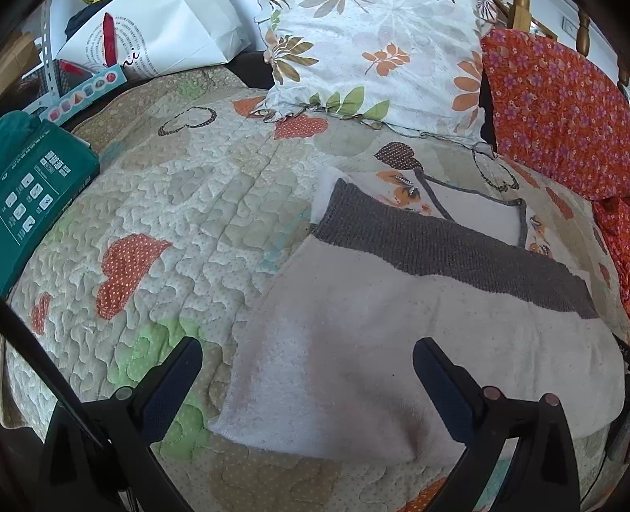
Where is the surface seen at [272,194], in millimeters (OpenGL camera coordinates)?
(-44, 66, -258)

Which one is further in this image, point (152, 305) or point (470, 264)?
point (470, 264)

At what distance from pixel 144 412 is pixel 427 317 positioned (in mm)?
166

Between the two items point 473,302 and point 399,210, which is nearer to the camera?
point 473,302

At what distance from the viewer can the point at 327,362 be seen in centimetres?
12.6

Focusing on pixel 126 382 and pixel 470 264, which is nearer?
pixel 126 382

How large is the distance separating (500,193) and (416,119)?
18.3 cm

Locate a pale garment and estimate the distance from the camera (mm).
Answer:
(393, 351), 138 mm

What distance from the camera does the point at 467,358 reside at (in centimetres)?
13.9

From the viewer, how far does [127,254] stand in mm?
190

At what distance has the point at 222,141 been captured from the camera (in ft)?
1.024

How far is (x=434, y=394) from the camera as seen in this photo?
0.078 metres

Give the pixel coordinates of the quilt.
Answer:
(181, 221)

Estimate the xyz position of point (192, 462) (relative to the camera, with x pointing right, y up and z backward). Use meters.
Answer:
(-0.076, -0.128, -0.102)

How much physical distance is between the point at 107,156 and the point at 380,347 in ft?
1.532

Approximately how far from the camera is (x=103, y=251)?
0.187 metres

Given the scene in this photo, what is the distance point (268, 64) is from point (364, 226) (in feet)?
1.620

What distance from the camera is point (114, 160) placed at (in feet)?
0.909

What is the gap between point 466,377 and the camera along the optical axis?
0.069 meters
